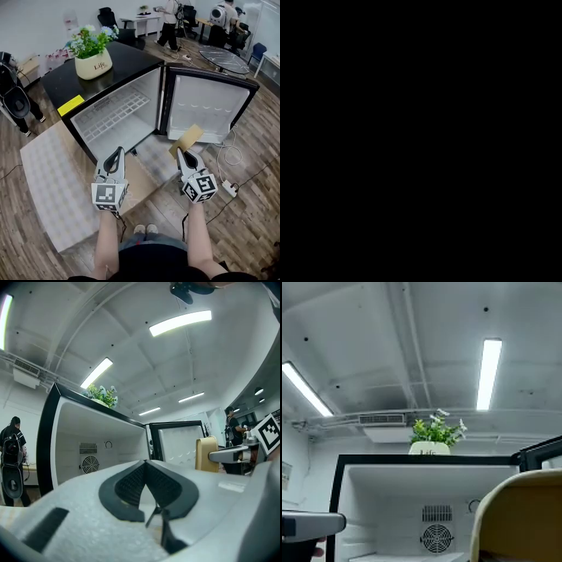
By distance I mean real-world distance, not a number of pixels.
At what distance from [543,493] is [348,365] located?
352.3 centimetres

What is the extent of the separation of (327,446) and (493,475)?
501.0 cm

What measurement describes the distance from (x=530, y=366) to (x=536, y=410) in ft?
2.803

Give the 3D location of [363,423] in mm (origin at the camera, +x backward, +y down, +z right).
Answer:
(-3656, 1, -1152)

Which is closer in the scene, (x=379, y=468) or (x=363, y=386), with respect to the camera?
(x=379, y=468)

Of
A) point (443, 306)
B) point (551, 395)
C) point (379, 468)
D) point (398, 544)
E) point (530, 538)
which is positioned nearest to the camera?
point (530, 538)

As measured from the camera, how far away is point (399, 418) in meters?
3.521

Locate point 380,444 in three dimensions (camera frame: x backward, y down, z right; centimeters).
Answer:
(-445.1, 51.6, -100.3)

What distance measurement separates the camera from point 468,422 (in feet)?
13.110

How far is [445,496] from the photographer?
1.683 ft

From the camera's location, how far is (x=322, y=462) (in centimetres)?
442.8

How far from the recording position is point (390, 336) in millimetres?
2630

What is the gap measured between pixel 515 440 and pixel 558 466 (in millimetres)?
3713

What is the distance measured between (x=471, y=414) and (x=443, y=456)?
365.4 centimetres

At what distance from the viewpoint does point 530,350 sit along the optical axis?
8.824 ft

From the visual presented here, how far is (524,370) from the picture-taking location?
3.054 metres

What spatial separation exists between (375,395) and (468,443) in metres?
2.237

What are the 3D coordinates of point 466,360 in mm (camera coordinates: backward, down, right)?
(-3092, -1088, 729)

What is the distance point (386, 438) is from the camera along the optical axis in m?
4.053

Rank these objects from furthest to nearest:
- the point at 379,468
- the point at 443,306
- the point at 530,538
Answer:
1. the point at 443,306
2. the point at 379,468
3. the point at 530,538

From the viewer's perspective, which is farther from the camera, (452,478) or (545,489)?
(452,478)

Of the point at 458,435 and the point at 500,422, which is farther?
the point at 500,422

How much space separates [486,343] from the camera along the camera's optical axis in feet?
6.027
